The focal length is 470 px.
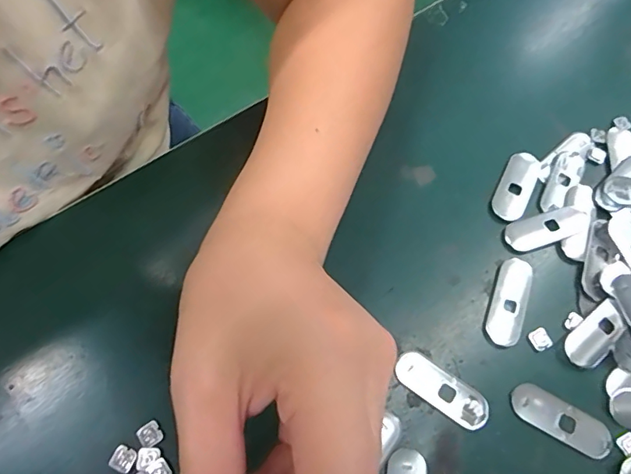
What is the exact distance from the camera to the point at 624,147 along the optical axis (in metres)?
0.299

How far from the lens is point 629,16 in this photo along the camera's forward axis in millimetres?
352

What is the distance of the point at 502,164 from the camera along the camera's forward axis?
29.3cm

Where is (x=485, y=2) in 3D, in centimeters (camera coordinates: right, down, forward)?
(12.9, -17.9, 35.2)

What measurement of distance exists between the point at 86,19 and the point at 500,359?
25.9cm

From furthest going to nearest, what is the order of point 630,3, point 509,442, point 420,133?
1. point 630,3
2. point 420,133
3. point 509,442

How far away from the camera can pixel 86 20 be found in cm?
20.6

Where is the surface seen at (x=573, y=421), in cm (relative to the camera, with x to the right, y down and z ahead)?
(12.9, 9.2, 23.5)

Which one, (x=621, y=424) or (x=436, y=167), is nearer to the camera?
(x=621, y=424)

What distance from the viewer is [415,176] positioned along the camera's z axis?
0.946 ft

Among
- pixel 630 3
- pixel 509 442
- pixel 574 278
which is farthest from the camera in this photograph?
pixel 630 3

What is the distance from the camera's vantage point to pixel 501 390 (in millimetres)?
239

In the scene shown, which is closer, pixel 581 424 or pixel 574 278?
pixel 581 424

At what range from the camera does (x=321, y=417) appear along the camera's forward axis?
0.112 meters

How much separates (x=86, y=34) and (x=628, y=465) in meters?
0.326

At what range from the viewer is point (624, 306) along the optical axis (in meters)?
0.252

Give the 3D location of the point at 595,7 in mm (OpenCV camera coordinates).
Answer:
(217, -177, 357)

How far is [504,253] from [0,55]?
0.265 metres

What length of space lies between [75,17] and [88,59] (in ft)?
0.061

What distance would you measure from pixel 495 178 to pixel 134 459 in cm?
25.0

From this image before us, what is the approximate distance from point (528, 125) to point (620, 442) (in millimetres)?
192

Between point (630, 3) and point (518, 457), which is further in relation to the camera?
point (630, 3)

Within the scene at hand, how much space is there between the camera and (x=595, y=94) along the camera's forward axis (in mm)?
323
